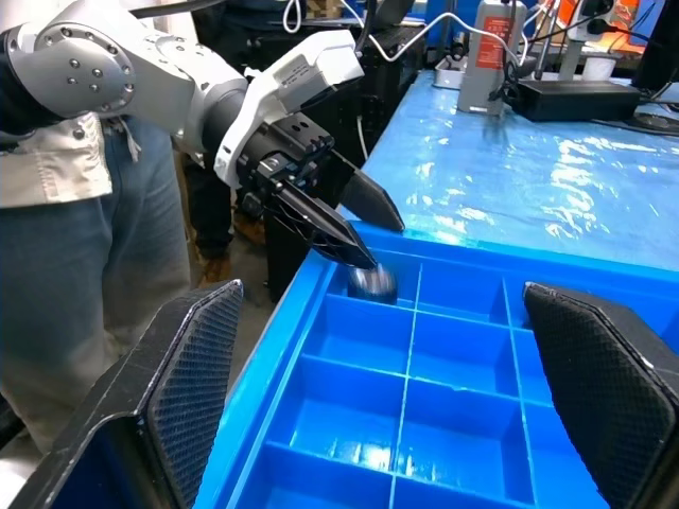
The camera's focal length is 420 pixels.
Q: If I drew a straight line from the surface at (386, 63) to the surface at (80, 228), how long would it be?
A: 62.1 cm
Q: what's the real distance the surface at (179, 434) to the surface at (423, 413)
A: 16.5 cm
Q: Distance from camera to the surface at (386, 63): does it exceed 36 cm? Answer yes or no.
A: yes
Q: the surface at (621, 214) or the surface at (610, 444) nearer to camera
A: the surface at (610, 444)
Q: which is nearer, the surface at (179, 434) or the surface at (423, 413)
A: the surface at (179, 434)
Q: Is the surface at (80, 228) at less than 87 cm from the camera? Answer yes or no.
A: yes
